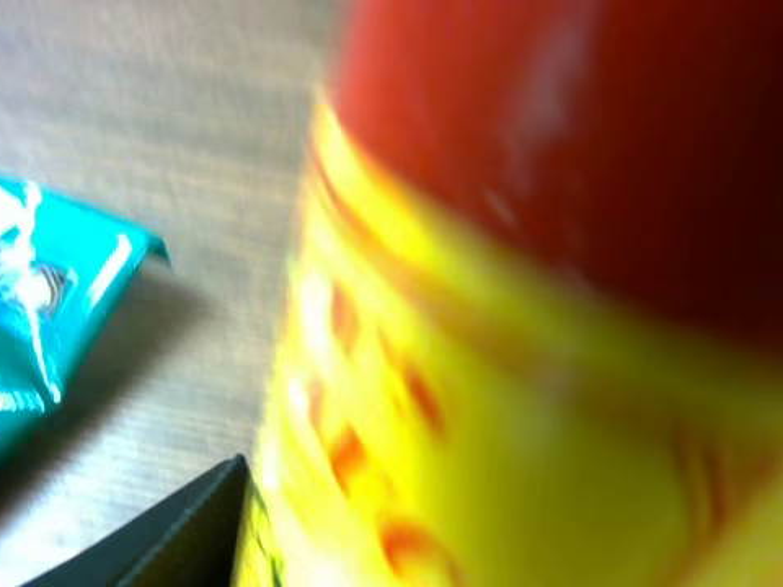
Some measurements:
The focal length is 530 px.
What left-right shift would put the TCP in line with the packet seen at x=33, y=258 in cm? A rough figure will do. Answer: left 11
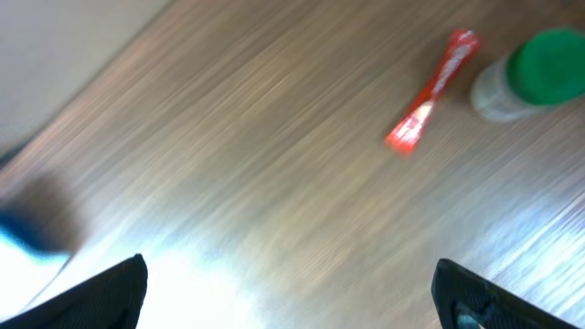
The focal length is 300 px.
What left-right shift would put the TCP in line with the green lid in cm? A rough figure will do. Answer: right 21
